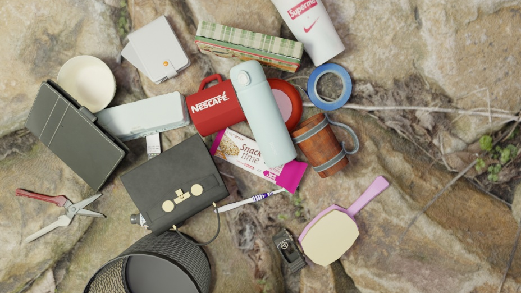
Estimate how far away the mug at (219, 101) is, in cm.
103.4
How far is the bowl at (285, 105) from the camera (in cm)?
104.8
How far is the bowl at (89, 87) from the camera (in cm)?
104.2
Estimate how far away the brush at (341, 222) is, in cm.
106.6
